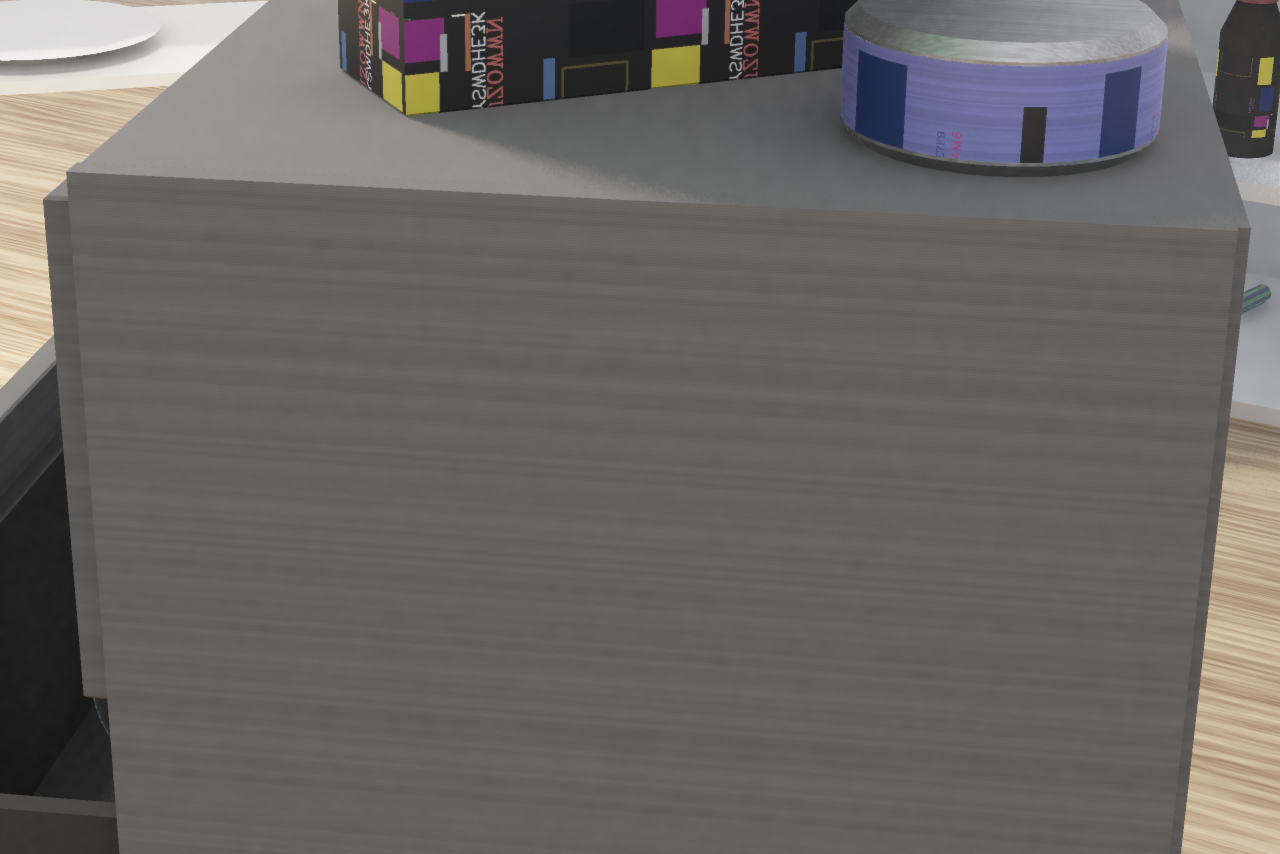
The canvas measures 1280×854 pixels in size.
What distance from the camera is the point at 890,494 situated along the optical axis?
63.9 centimetres

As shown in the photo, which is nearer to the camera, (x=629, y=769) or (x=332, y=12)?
(x=629, y=769)

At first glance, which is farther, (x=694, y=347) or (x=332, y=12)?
(x=332, y=12)

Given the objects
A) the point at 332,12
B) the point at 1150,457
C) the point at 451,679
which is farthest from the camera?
the point at 332,12

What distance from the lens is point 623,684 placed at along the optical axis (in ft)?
2.197

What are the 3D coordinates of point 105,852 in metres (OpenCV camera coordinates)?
(-0.155, 0.124, 0.729)

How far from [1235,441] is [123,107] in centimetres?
123.6

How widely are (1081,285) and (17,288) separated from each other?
1510mm

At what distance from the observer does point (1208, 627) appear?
1.476m

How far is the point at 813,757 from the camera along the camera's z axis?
0.671 metres

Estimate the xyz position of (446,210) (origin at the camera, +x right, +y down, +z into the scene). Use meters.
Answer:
(-0.048, -0.054, 0.625)

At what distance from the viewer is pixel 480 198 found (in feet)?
2.042

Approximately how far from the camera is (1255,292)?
1.946 meters

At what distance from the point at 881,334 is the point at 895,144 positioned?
56mm

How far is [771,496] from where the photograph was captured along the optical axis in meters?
0.643

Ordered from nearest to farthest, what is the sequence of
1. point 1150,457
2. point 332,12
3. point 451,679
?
point 1150,457 < point 451,679 < point 332,12

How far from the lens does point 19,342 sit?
1.884 meters

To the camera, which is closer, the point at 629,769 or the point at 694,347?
the point at 694,347

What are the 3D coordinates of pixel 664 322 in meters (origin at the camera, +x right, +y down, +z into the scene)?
(0.006, -0.026, 0.629)

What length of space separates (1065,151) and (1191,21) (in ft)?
4.622

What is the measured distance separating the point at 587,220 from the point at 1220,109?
123.4cm

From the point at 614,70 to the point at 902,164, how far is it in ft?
0.328

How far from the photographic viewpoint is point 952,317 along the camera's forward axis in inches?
24.36
